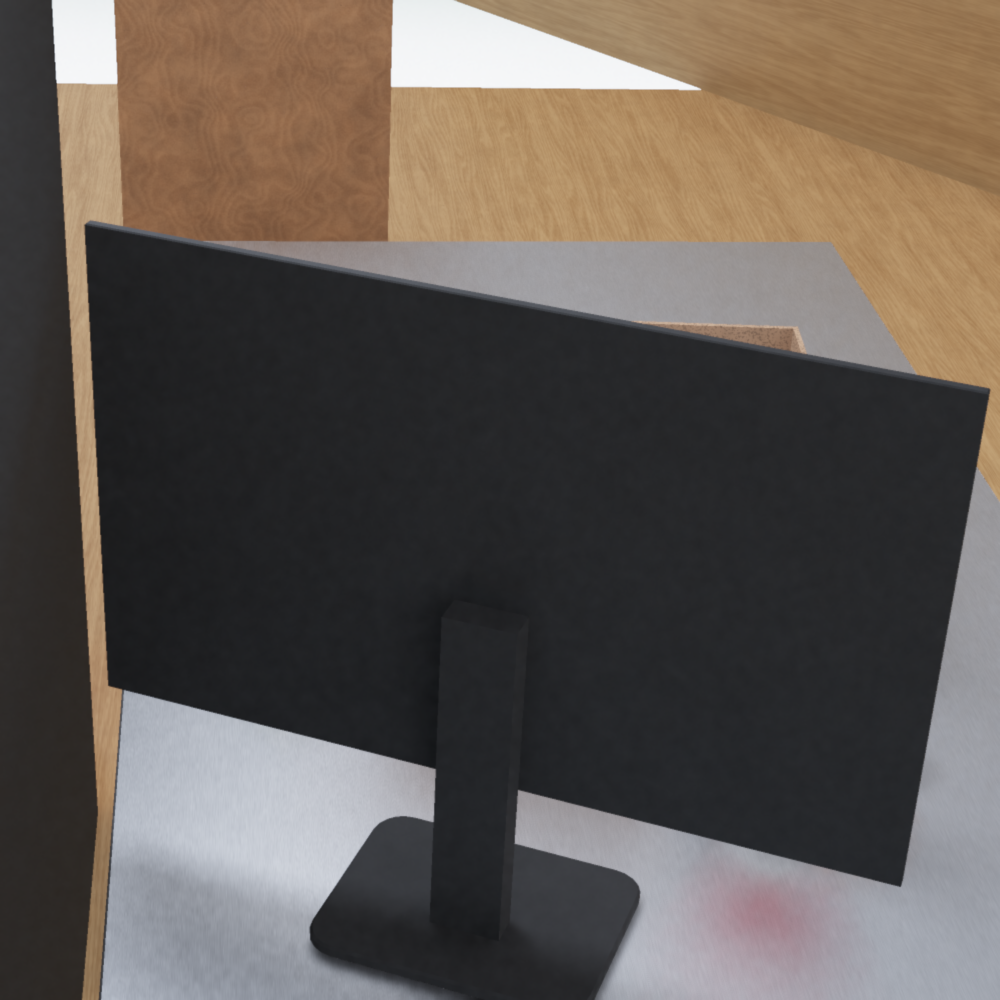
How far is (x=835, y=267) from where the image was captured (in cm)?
276.2

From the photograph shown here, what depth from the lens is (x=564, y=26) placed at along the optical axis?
22.038 feet

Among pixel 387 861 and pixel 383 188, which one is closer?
pixel 387 861

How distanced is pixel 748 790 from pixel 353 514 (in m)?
0.334

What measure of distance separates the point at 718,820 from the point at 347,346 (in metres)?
0.421

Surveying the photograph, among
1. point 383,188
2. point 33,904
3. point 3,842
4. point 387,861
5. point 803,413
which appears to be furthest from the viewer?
point 383,188

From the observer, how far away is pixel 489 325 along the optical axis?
1363 mm

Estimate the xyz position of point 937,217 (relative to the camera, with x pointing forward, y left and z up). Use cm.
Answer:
(551.9, -114.4, 73.9)

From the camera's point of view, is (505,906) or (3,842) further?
(3,842)

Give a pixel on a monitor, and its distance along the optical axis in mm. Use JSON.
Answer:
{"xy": [524, 578], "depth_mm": 1443}

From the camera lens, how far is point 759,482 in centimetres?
134.8

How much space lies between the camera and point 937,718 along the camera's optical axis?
6.114ft

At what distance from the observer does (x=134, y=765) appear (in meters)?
1.748

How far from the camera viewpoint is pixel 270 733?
179.6 centimetres

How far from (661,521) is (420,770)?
464mm

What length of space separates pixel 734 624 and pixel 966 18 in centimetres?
453.1

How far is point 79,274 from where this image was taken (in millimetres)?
4932

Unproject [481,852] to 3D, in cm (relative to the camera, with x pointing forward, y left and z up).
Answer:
(153.1, 1.3, -25.6)
